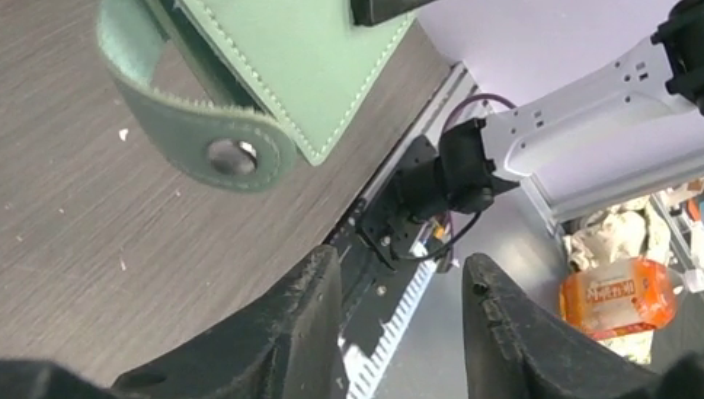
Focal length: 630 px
> Find the depth of the point at (601,58). Measure in mm. Answer in JSON.
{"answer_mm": 861}
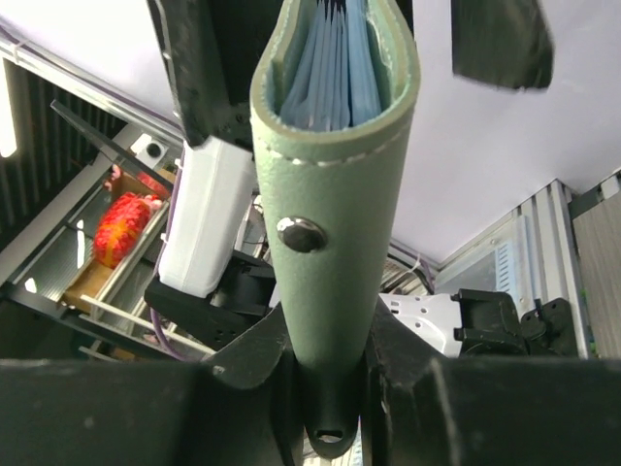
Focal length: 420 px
> Find the depth of the point at (609,191). Measure in mm. Answer in JSON.
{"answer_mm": 528}
